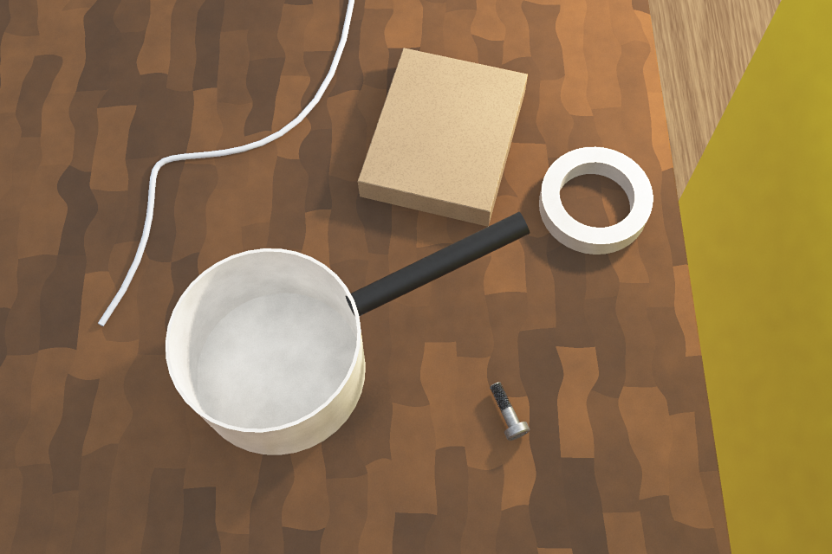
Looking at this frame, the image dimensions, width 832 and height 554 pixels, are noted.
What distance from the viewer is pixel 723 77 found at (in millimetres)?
2138

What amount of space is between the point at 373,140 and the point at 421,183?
0.071 metres

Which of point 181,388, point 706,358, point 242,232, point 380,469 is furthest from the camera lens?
point 706,358

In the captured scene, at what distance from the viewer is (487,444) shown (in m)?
0.844

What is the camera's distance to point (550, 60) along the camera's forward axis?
1019 mm

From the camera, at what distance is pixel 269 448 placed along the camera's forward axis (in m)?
0.819

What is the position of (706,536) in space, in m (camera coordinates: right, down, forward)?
(0.258, 0.230, 0.807)

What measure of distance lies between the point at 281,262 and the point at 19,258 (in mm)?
294

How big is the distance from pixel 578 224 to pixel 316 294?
0.883 feet

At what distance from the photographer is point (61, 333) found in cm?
89.7

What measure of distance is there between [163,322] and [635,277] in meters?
0.472

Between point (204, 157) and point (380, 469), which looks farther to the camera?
point (204, 157)

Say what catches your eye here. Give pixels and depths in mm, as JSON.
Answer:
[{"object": "box", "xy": [443, 137], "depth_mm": 941}]

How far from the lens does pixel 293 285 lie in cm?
88.7

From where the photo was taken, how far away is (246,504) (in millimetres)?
826

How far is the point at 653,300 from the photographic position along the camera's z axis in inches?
35.41

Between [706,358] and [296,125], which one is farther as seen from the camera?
[706,358]

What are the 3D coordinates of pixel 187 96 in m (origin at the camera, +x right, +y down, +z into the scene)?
(-0.253, -0.200, 1.008)
